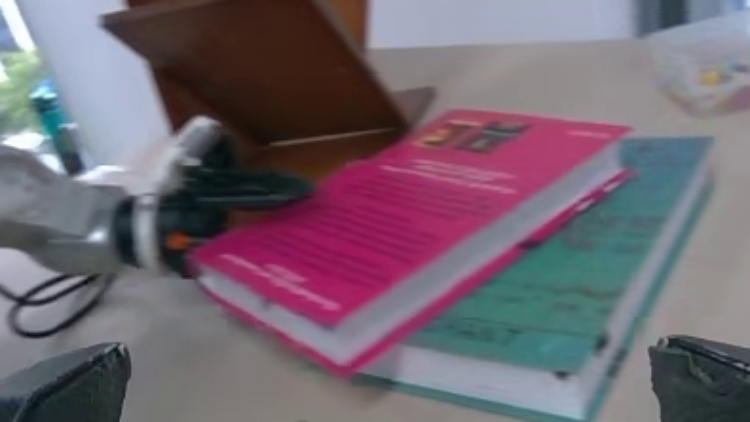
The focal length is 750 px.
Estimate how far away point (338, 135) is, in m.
0.706
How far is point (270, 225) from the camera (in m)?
0.459
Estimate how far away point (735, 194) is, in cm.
45.8
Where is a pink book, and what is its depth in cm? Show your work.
Position in the image: (412, 225)
Edges: (253, 322), (611, 126)
Size in the image = √((611 − 253)² + (322 − 126)²) = 408 px
Physical size ≈ 24.2 cm
Depth = focal length × physical size ÷ size in the image = 750 × 24.2 ÷ 408 = 44.5 cm
